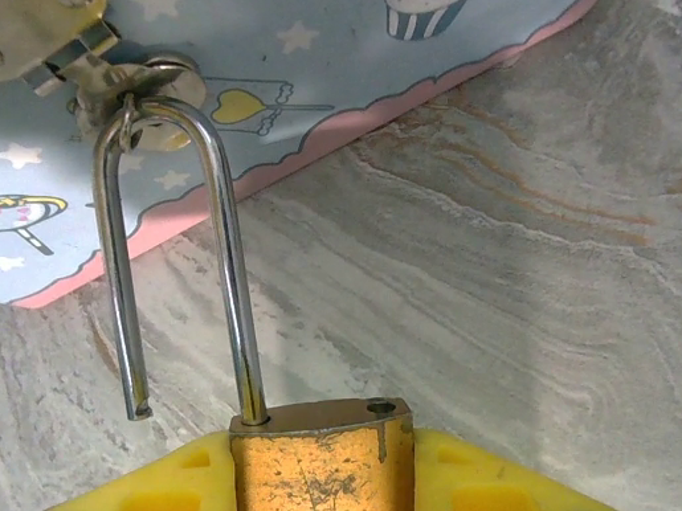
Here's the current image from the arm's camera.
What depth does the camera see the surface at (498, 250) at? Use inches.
4.0 in.
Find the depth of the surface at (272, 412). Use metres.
0.088 m.
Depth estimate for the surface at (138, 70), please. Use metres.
0.078 m.
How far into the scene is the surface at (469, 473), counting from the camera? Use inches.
3.0 in.
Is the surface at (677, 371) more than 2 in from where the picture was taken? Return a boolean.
True
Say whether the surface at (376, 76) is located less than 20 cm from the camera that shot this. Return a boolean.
True
